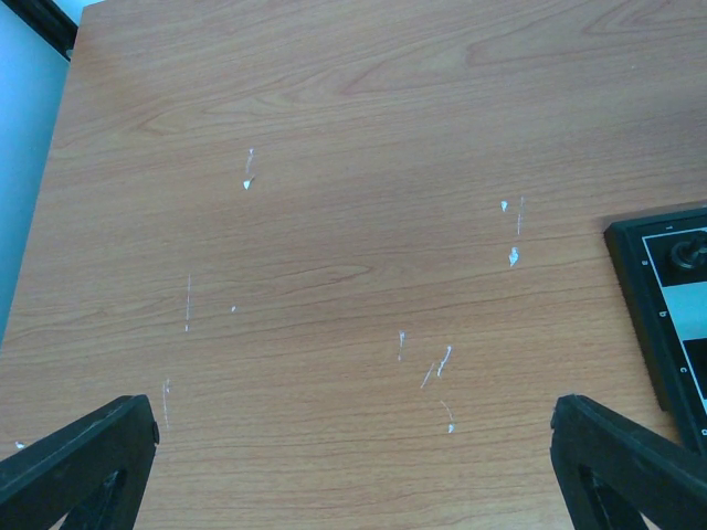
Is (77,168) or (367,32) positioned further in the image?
(77,168)

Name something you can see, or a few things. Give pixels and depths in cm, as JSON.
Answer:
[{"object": "wooden table", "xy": [331, 220], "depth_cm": 33.3}, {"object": "board", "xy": [663, 287], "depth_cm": 24.9}]

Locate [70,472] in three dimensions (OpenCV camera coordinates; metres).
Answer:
(-0.045, 0.033, 0.068)

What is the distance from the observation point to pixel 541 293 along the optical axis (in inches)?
11.02

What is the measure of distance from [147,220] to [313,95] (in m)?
0.182

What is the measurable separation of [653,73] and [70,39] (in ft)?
2.032

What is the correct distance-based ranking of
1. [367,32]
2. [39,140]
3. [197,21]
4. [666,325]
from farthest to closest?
[39,140]
[197,21]
[367,32]
[666,325]

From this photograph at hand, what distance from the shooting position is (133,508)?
8.7cm

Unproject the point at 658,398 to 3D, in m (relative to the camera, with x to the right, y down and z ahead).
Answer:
(0.176, 0.074, 0.243)

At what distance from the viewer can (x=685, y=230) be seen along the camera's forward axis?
0.843 feet

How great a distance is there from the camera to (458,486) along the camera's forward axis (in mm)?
253

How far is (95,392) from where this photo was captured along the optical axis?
329mm

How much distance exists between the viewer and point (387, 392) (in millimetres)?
281

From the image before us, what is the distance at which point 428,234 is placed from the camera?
0.311m

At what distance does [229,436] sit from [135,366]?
0.097m

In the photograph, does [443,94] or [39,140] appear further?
[39,140]

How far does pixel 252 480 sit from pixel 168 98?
35.5 centimetres

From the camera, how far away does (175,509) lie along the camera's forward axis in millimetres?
286
